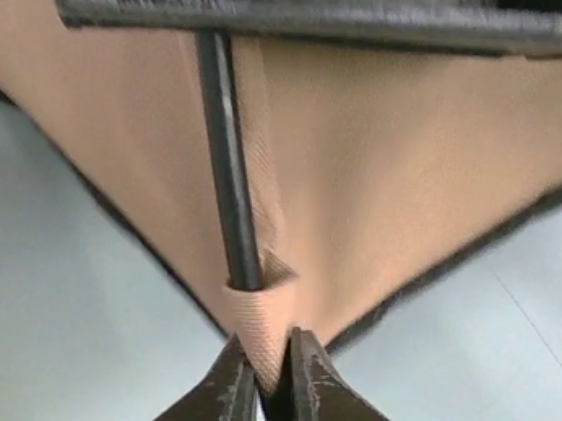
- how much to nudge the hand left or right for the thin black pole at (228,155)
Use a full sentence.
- The left/right displacement of the thin black pole at (228,155) relative to the tool tip is 0.3 in left.
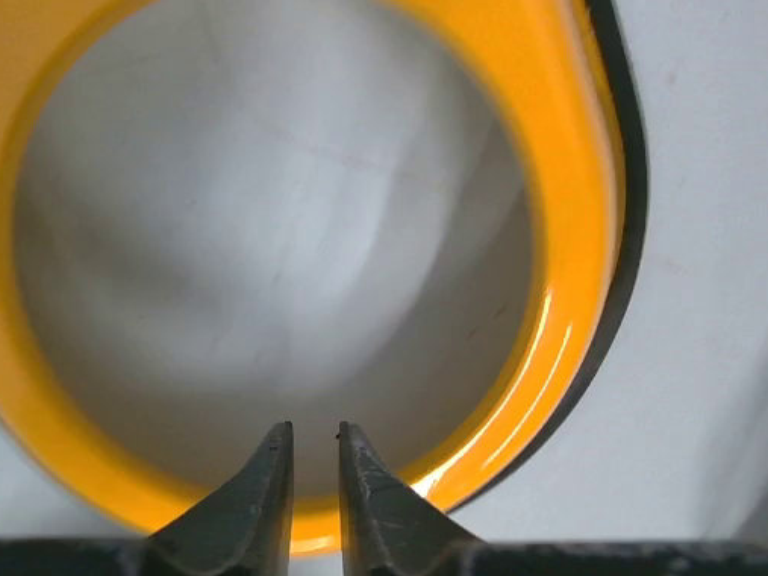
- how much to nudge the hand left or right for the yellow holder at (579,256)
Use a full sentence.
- The left/right displacement of the yellow holder at (579,256) relative to the tool tip is 2.6 in right.
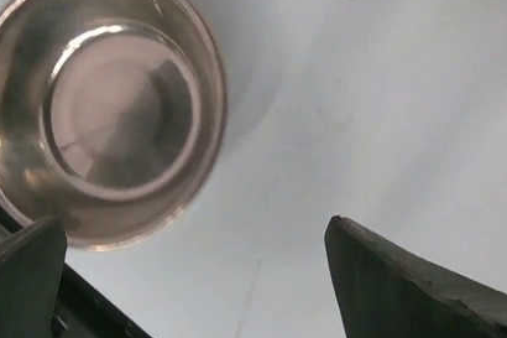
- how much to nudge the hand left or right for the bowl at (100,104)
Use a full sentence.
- The left/right displacement of the bowl at (100,104) relative to the tool tip is 2.0 in left.
